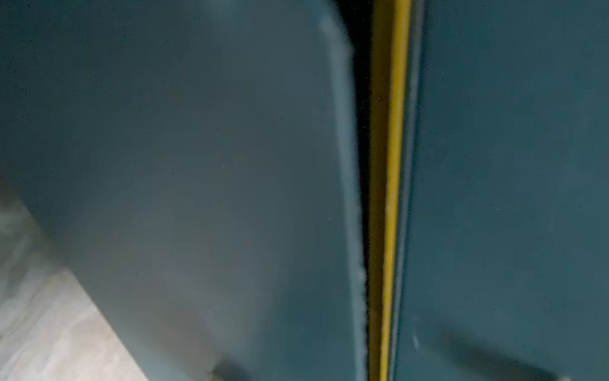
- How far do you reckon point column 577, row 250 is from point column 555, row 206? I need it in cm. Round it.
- roughly 1 cm
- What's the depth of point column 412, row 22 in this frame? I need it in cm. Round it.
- roughly 6 cm
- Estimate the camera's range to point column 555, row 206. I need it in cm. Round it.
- roughly 7 cm
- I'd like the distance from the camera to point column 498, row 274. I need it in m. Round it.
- roughly 0.08 m
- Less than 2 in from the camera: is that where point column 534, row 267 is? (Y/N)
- N
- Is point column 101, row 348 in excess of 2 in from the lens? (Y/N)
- Y
